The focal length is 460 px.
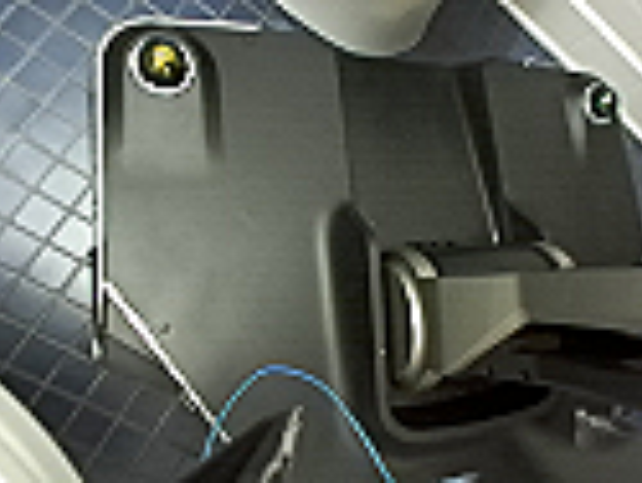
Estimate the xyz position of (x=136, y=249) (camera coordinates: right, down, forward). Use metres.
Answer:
(-0.152, 0.007, 0.391)

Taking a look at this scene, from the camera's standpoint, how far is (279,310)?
16.16 inches

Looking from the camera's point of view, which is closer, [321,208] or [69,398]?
[321,208]

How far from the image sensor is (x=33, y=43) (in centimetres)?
66.5

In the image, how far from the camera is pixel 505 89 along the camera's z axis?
549mm

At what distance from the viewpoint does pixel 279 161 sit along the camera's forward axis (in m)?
0.45

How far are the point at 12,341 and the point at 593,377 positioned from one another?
66.5 cm

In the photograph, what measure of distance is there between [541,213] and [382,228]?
0.648 feet

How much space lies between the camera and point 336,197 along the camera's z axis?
45.4 cm

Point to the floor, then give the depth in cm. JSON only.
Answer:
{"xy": [12, 192], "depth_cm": 63.5}

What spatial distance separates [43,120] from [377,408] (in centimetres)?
58.7

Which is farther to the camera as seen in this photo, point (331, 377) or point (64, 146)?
point (64, 146)

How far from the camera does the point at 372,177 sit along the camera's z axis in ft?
1.68

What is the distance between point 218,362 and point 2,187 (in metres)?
0.45

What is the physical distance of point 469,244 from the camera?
515 mm

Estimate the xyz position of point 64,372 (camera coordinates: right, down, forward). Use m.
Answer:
(-0.339, 0.174, 0.629)

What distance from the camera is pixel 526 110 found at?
0.55m
